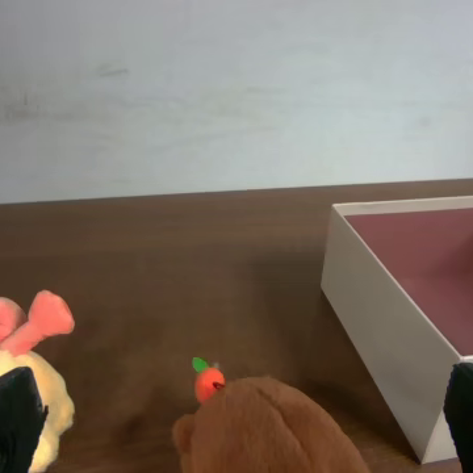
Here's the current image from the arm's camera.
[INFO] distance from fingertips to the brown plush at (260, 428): 11 centimetres
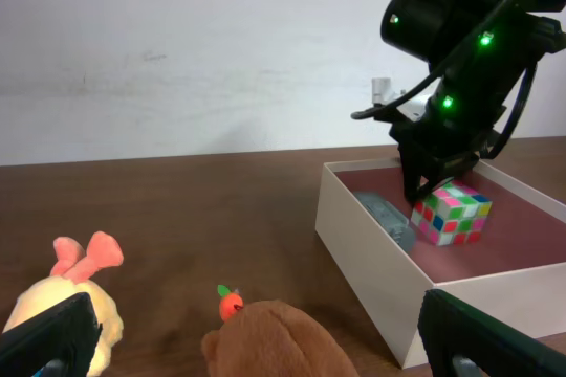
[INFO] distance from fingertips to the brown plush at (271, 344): 11 centimetres
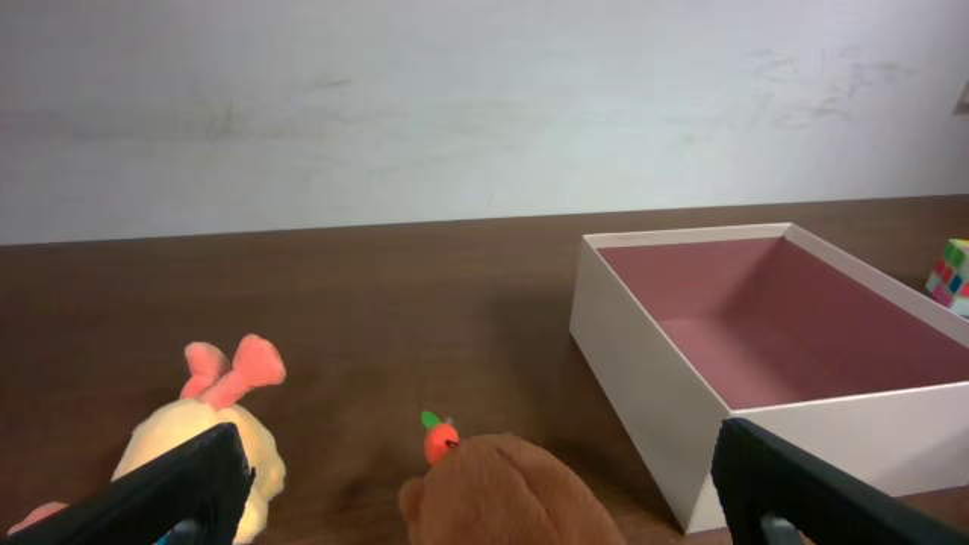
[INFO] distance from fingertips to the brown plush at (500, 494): 11 centimetres
